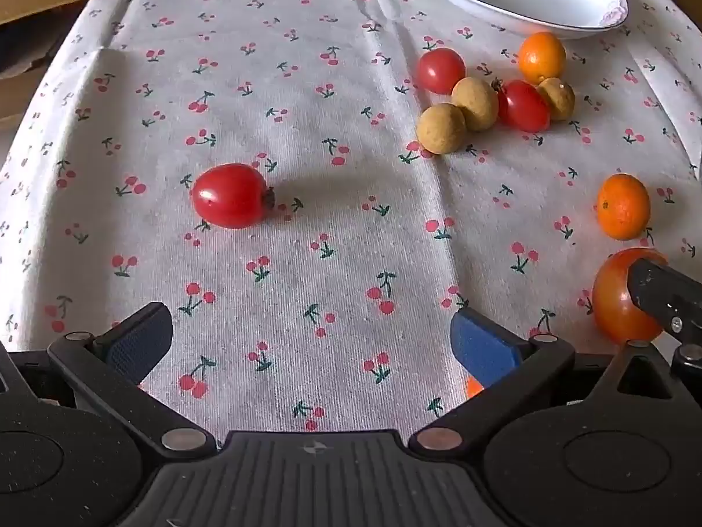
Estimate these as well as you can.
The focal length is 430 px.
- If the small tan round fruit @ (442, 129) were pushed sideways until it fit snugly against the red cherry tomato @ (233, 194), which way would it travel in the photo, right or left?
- left
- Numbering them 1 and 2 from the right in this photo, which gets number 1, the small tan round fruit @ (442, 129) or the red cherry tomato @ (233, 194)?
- the small tan round fruit
